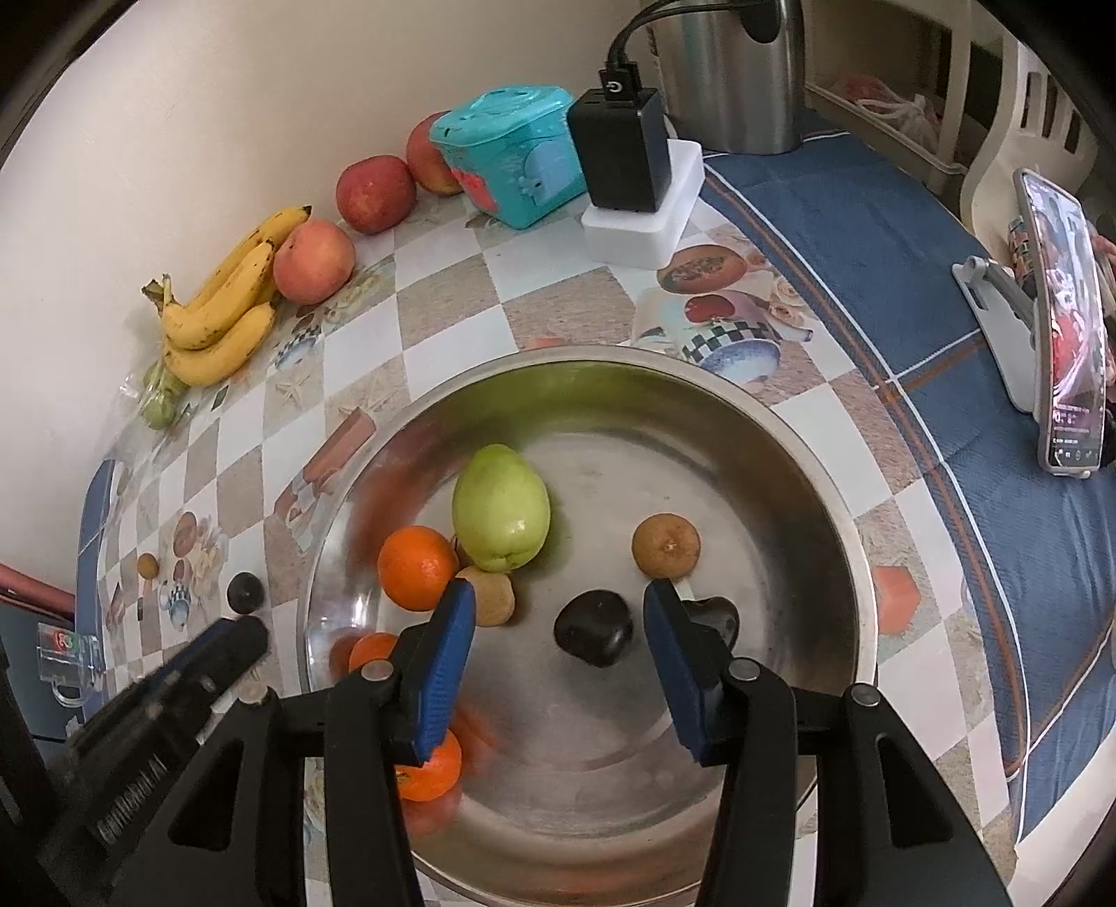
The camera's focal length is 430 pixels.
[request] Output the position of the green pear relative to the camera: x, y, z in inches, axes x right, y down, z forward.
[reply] (-0.8, 0.3, 6.1)
